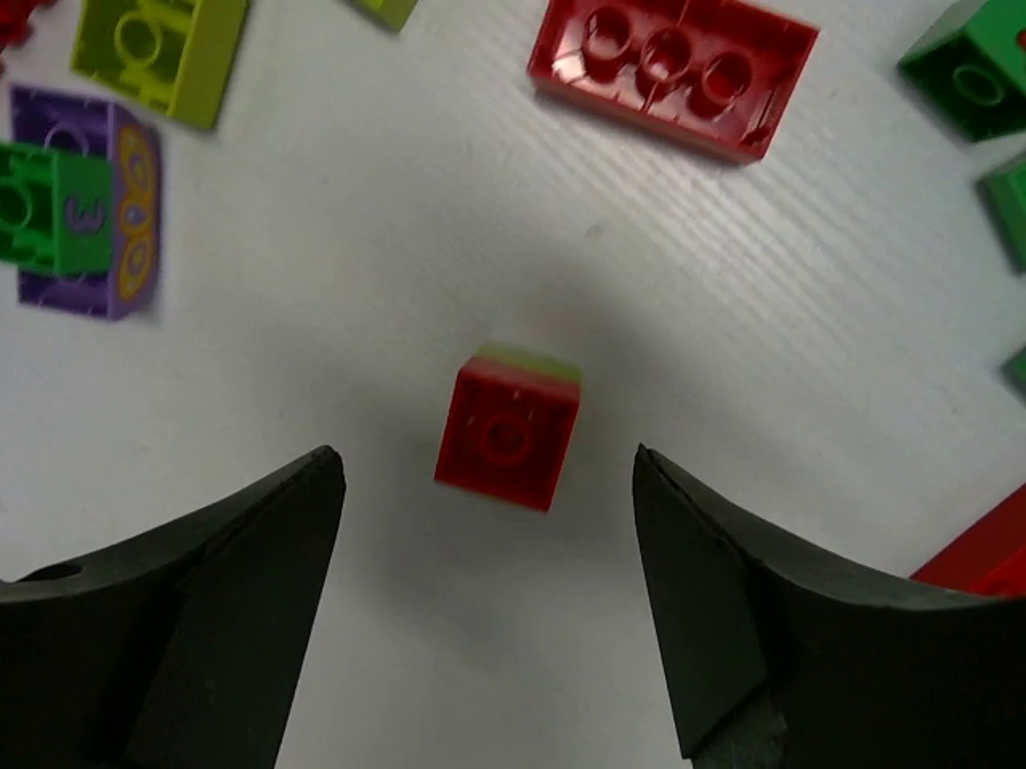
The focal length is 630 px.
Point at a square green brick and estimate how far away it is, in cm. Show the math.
Position in the image: (55, 193)
Endpoints: (58, 151), (58, 276)
Apparent size = 276 − 151 = 125 px
Physical size ≈ 3.2 cm
Depth = focal length × physical size / apparent size = 630 × 3.2 / 125 = 16.1 cm
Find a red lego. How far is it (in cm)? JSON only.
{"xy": [702, 72], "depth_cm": 15.3}
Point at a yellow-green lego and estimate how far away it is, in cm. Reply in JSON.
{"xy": [162, 52], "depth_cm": 17.1}
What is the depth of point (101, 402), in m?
0.23
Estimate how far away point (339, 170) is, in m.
0.19
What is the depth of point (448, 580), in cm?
22.5
